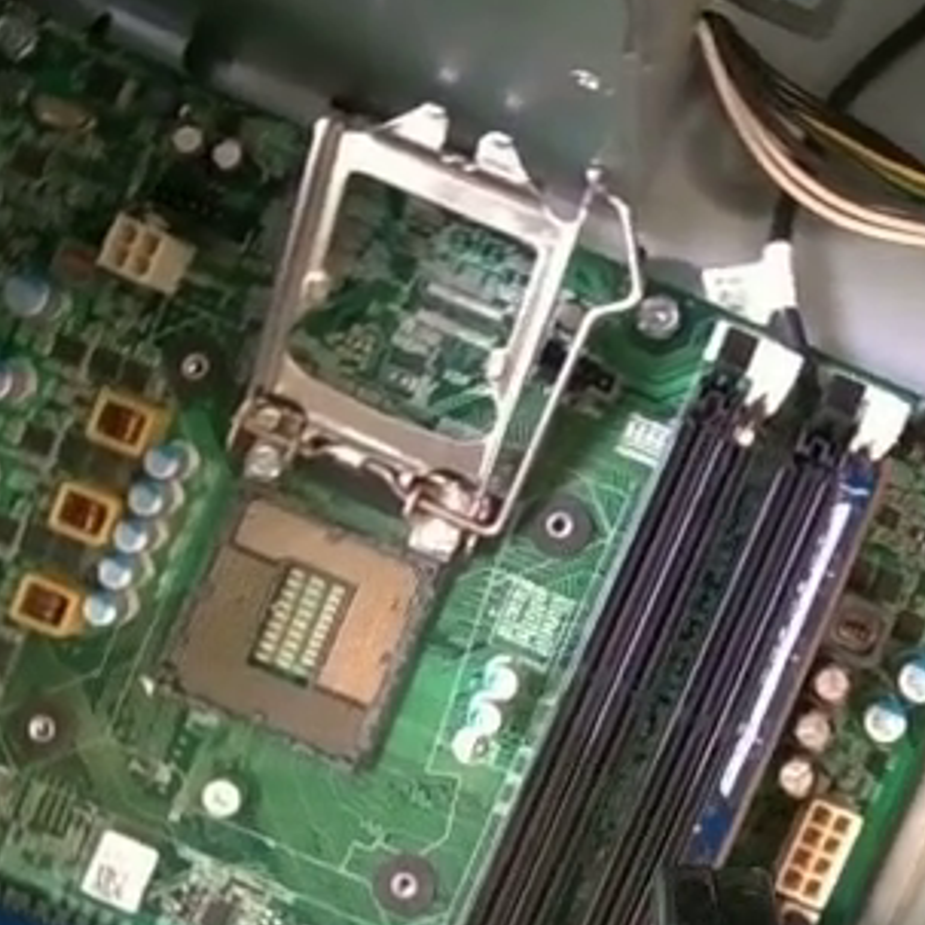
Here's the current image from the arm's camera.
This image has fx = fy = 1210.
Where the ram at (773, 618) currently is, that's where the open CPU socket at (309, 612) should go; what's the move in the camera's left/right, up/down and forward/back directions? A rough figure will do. Right 87 mm; down 1 mm; back 4 mm
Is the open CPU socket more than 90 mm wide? No
